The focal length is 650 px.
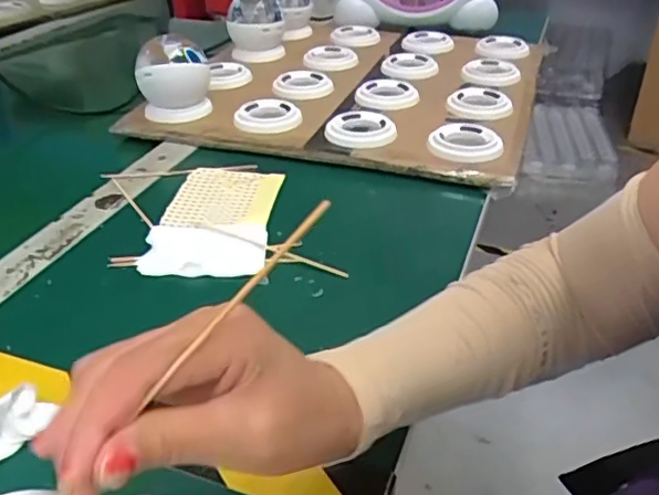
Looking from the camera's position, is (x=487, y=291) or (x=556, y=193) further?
(x=556, y=193)

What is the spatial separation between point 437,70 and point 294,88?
0.197 meters

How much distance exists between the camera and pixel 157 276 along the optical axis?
0.487 m

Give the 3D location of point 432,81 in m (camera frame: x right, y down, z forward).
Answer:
(0.131, -0.211, 0.819)

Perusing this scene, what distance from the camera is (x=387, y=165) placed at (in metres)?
0.618

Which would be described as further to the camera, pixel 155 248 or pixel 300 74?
pixel 300 74

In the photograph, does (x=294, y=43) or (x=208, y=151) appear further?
(x=294, y=43)

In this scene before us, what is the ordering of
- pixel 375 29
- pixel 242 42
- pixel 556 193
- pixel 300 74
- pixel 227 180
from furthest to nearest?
pixel 556 193
pixel 375 29
pixel 242 42
pixel 300 74
pixel 227 180

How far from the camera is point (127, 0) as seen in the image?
1.399 metres

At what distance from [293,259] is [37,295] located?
19.0cm

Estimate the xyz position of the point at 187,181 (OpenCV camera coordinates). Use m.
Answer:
(-0.135, -0.063, 0.617)

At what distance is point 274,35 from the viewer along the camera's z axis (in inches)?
36.00

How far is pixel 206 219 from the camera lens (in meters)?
0.555

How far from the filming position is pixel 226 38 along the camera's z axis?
3.590 ft

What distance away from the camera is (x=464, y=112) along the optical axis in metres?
0.723

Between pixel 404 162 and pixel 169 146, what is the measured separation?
9.86 inches

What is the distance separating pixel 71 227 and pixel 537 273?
385 millimetres

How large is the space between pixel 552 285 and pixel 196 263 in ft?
0.852

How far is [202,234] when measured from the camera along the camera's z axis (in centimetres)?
52.8

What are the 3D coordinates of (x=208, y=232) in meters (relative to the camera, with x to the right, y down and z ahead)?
(-0.099, -0.012, 0.531)

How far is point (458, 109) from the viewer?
28.68 inches

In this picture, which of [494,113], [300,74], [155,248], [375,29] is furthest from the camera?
[375,29]

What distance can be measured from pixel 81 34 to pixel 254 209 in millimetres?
892
